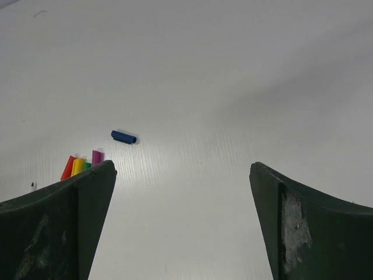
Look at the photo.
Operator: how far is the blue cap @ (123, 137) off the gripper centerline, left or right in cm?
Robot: left by 10.1 cm
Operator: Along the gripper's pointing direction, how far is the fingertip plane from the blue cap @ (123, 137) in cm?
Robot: 14.5 cm
